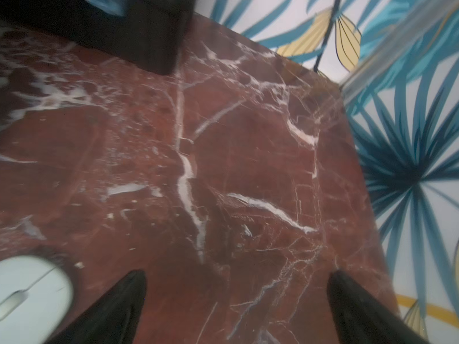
Euclidean distance to the white wireless mouse at (17,294) from fingertips	15 centimetres
